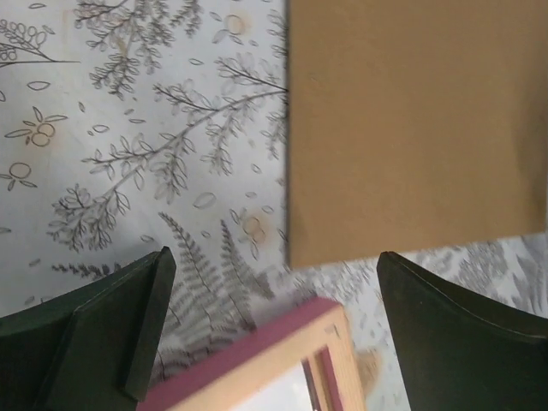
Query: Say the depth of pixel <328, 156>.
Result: around 200 millimetres
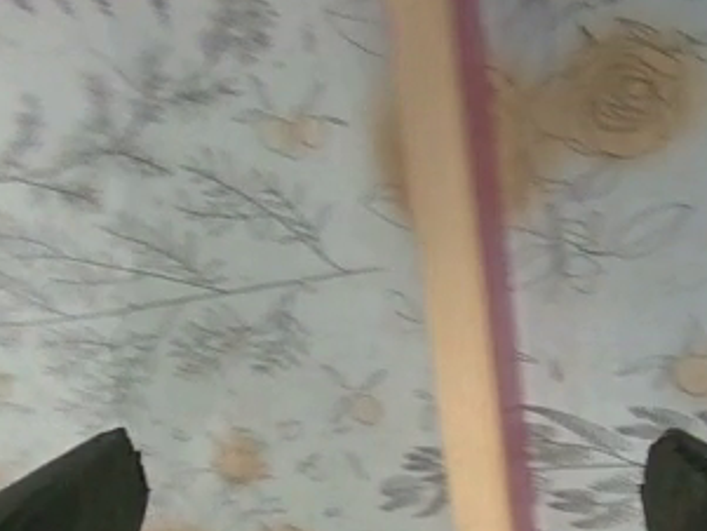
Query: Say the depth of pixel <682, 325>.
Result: around 232 millimetres
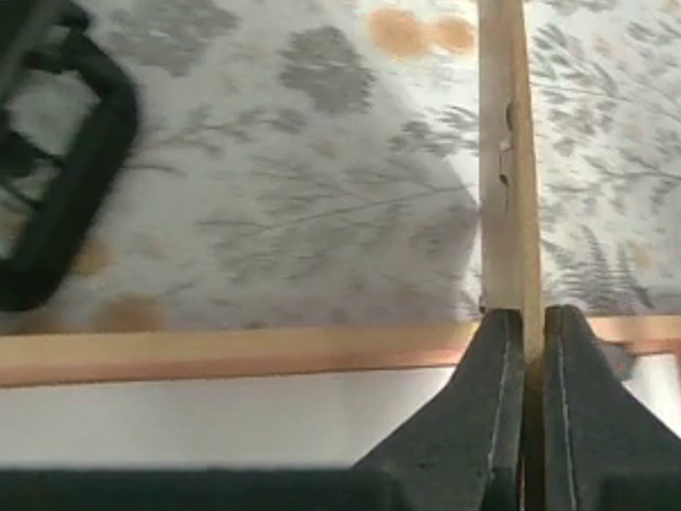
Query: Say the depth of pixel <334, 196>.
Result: around 571 millimetres
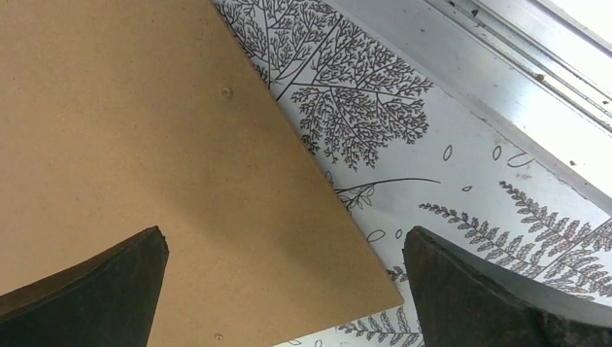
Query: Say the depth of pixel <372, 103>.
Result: around 151 millimetres
